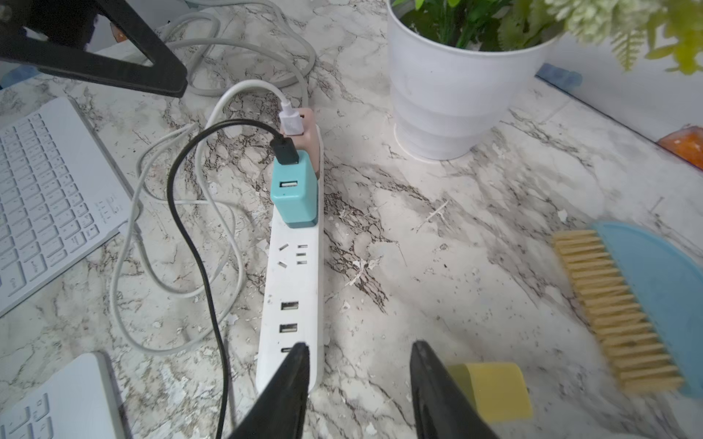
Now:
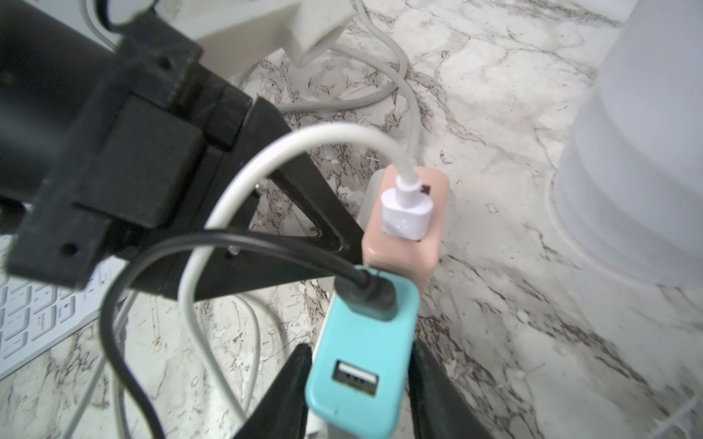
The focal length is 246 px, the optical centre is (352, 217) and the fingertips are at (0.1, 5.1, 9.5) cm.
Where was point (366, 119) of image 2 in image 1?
[289, 94]
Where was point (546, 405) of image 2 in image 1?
[385, 217]
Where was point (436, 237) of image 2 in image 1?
[310, 132]
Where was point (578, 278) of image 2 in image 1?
[405, 164]
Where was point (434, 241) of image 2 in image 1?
[309, 133]
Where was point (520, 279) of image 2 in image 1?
[377, 169]
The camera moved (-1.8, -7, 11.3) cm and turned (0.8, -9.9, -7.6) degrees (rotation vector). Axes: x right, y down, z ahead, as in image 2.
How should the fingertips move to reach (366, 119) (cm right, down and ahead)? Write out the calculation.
In image 1: (289, 94)
Lens distortion: small, but non-square pixels can throw off triangulation
Depth ≈ 21.5 cm
Right of the camera ≈ 1.2 cm
Down from the camera ≈ -8.0 cm
From the fingertips = (right, down, depth) - fingertips = (1.2, -8.0, 21.5) - (0.1, 5.1, 9.5) = (1.1, -13.1, 12.0) cm
Between the fingers? no
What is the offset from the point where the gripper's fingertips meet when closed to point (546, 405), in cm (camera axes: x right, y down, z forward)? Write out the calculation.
In image 1: (385, 217)
Lens distortion: small
Corrected for the turn = (385, 217) rotated by (-0.8, 9.9, 7.6) degrees = (429, 228)
Shift in y = 228 - 405 = -177 px
Pixels from centre = 228 - 217 = 11 px
Depth = (focal length · move down - pixels from centre · move ahead) / shift = (246 · (-7) - 11 · 11.3) / (-177) = (-1722 - 124.3) / (-177) = -1846.3 / (-177) = 10.4 cm
Right of the camera ≈ 8.2 cm
Down from the camera ≈ 7.4 cm
From the fingertips = (right, down, depth) - fingertips = (8.2, 7.4, 10.4) - (0.1, 5.1, 9.5) = (8.1, 2.3, 0.9) cm
Between the fingers? no
